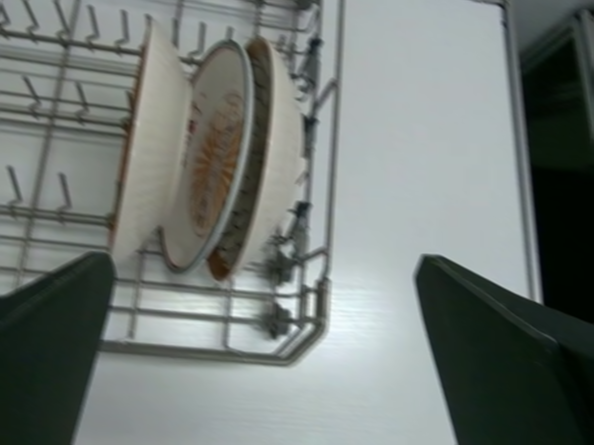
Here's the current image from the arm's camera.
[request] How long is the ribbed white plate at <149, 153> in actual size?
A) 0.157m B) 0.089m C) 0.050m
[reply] A
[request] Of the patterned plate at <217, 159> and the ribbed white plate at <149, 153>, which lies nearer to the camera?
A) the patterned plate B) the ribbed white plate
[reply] B
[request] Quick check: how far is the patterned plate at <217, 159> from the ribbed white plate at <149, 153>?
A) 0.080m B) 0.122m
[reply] A
